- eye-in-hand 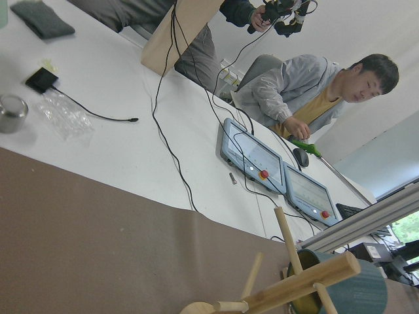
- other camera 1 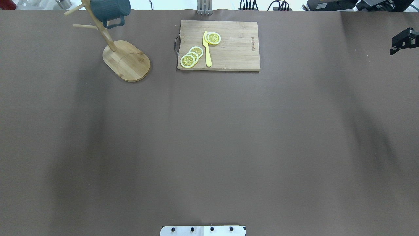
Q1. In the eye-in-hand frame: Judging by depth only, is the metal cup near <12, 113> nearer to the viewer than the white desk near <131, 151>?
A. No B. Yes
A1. B.

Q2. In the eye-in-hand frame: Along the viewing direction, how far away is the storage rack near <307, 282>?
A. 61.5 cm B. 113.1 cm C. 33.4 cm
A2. C.

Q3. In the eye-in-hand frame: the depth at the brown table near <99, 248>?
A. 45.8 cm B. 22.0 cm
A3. A.

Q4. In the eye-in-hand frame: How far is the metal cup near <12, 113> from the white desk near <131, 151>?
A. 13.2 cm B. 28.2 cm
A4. B.

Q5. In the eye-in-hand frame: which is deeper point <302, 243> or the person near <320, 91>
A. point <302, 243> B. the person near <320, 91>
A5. B.

